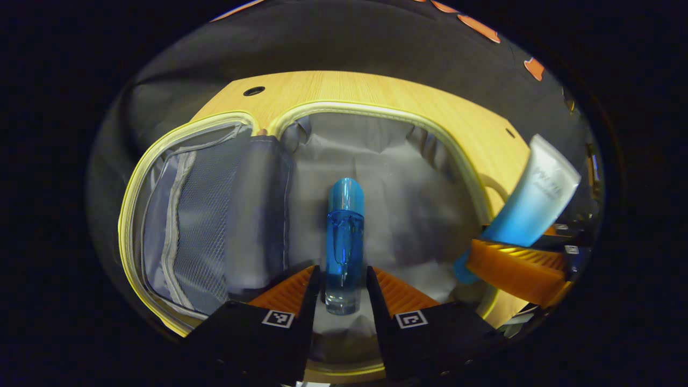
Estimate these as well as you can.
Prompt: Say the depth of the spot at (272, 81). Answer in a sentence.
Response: Seen from the camera, the spot at (272, 81) lies at a depth of 0.341 metres.

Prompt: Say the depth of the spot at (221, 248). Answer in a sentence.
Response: Seen from the camera, the spot at (221, 248) lies at a depth of 0.128 metres.

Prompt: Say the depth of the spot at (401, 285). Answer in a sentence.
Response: Seen from the camera, the spot at (401, 285) lies at a depth of 0.105 metres.

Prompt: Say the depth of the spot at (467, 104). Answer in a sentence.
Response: Seen from the camera, the spot at (467, 104) lies at a depth of 0.407 metres.

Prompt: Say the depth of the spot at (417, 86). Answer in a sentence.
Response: Seen from the camera, the spot at (417, 86) lies at a depth of 0.398 metres.

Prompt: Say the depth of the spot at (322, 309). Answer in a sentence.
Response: Seen from the camera, the spot at (322, 309) lies at a depth of 0.130 metres.

